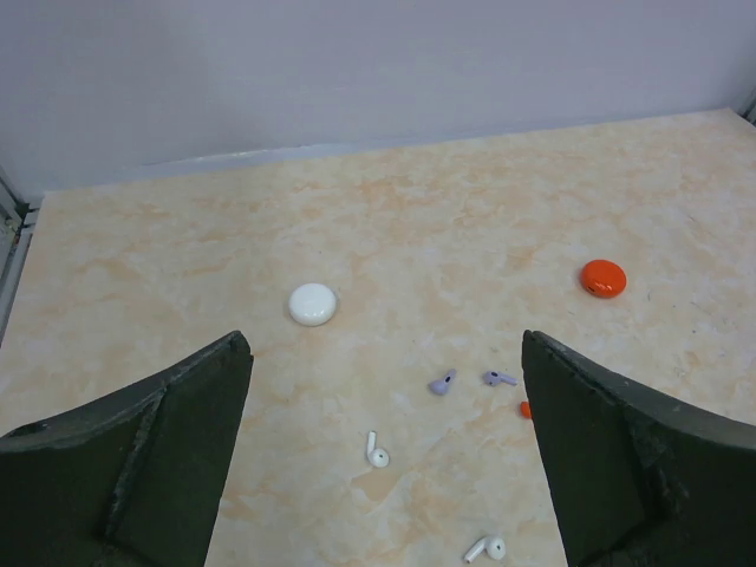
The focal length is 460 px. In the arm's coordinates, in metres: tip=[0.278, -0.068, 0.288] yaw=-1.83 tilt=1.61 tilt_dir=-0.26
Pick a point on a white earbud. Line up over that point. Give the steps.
White earbud: at (491, 543)
Where the gripper would land: (381, 549)
Offset right in the picture ≈ 0.085 m
Offset up in the picture ≈ 0.004 m
Picture right, in the arm's axes = (cos(yaw), sin(yaw)) = (cos(-1.83), sin(-1.83)) = (-0.256, -0.967)
Picture up, in the arm's axes = (-sin(yaw), cos(yaw)) = (0.967, -0.256)
Move = offset right * picture right + offset up * picture up = 0.085 * (-0.256, -0.967) + 0.004 * (0.967, -0.256) = (-0.018, -0.083) m
Target = tip + move = (0.278, -0.068) + (-0.018, -0.083) = (0.260, -0.151) m
Length of the move = sqrt((-0.018)^2 + (-0.083)^2) = 0.085 m
Lined up before the move (within 0.02 m)? 0.085 >= 0.02, so no
